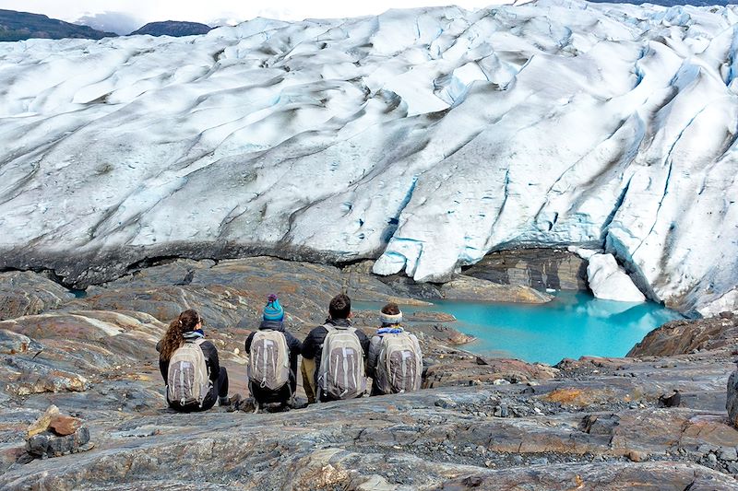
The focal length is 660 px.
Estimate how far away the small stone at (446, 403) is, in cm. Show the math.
Opposite edges: (434, 402), (457, 405)
Physical span ≈ 18.9 cm
Apparent span = √((457 - 434)² + (405 - 402)²) = 23 px
Depth = focal length × physical span / apparent span = 660 × 18.9 / 23 = 542.3 cm
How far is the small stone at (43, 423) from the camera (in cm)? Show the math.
Opposite edges: (27, 438), (58, 407)
Physical span ≈ 30.0 cm
Apparent span = √((58 - 27)² + (438 - 407)²) = 44 px
Depth = focal length × physical span / apparent span = 660 × 30.0 / 44 = 450.0 cm
